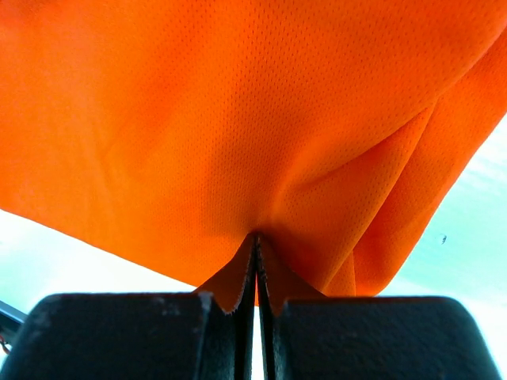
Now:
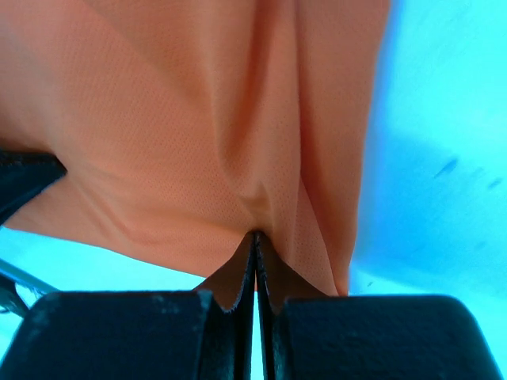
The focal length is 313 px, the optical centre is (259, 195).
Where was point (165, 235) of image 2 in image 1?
hidden
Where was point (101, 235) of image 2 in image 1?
hidden
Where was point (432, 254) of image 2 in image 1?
hidden
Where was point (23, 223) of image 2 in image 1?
hidden
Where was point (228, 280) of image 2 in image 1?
on the gripper
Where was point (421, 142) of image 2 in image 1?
hidden
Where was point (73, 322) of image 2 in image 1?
on the gripper
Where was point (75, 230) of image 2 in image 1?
hidden
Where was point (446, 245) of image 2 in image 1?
hidden
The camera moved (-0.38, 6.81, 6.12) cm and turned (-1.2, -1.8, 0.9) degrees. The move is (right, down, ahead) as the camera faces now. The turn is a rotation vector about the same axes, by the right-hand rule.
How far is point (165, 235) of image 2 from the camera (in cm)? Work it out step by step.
Match in image 1: hidden, so can't triangulate
Depth by eye: about 16.9 cm
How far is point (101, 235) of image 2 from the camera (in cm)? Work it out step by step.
Match in image 1: hidden, so can't triangulate
Depth by eye: about 19.4 cm
